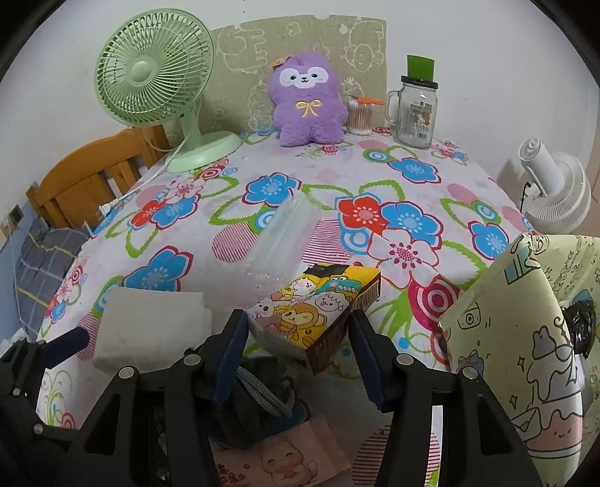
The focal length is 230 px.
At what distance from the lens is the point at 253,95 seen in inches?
16.87

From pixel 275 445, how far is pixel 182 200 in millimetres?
316

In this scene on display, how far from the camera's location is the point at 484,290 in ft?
0.30

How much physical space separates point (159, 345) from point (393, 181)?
1.026ft

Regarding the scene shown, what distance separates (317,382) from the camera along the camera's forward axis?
0.431 feet

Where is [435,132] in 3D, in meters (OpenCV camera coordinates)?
(0.352, -0.319, 0.451)

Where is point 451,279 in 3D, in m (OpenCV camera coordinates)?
(0.136, 0.020, 0.171)

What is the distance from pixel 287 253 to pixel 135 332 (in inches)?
5.61

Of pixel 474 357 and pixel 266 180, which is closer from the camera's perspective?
pixel 474 357

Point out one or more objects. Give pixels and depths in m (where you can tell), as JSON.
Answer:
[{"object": "dark grey cloth", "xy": [262, 389], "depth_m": 0.108}, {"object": "clear plastic pack", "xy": [281, 239]}, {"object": "pink cartoon bag", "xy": [285, 457]}, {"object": "white soft block", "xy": [150, 326], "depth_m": 0.120}, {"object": "cartoon-printed tissue pack", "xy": [318, 311], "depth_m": 0.113}, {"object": "purple plush", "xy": [306, 101], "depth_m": 0.337}]

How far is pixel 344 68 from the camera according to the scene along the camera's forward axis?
0.37 m

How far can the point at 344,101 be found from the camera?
424 millimetres

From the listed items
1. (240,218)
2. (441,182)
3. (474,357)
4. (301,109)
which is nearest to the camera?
(474,357)

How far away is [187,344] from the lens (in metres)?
0.13

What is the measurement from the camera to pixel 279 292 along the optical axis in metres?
0.13

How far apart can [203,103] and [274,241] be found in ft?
1.51

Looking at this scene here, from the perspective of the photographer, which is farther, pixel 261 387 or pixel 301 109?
pixel 301 109

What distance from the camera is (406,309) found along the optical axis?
0.16 metres
